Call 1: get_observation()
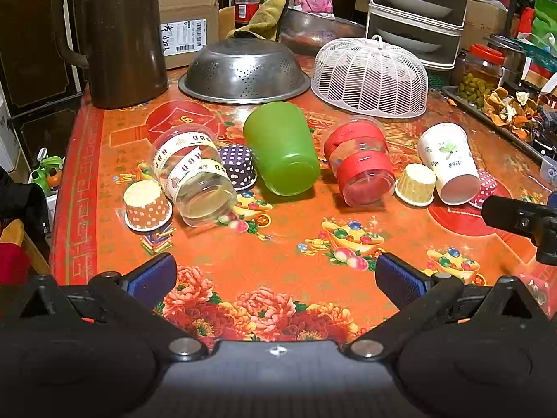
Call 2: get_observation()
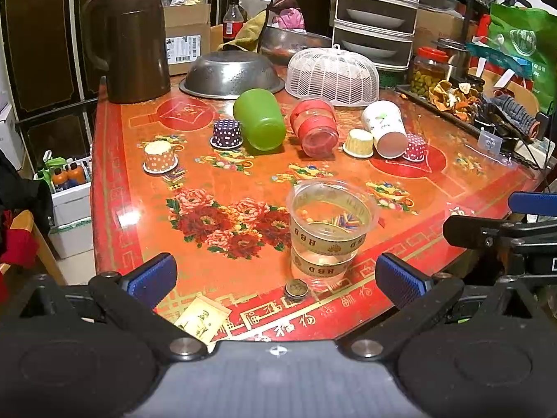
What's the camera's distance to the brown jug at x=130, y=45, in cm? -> Approximately 54.9 cm
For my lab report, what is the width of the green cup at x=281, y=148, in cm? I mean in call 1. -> Approximately 6.1 cm
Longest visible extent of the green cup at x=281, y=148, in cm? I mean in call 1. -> Approximately 10.2 cm
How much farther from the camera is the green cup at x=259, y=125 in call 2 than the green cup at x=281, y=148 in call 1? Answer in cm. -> 13.2 cm
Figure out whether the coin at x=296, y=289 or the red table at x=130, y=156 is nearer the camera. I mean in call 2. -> The coin
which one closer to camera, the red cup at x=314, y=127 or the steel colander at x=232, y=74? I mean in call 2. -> The red cup
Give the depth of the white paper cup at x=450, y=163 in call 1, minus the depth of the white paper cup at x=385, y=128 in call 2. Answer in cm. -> -13.8 cm
